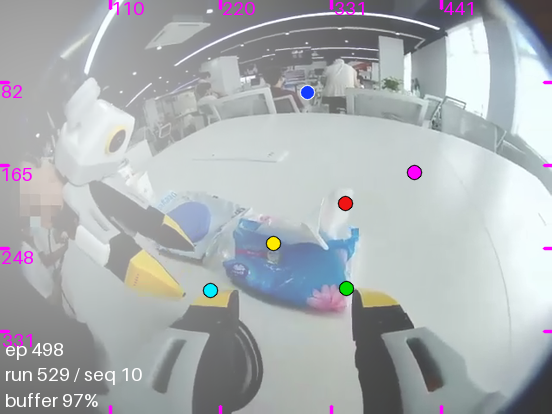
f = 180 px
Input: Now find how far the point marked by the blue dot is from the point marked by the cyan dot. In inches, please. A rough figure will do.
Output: It's about 138 in.
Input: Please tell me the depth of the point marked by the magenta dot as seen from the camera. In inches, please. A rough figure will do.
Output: 13 in, roughly.
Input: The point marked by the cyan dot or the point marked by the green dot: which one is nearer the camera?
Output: That would be the point marked by the green dot.
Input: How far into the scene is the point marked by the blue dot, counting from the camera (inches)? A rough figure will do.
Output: I'd estimate 112 in.
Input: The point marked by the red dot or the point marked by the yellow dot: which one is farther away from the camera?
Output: The point marked by the yellow dot is deeper.
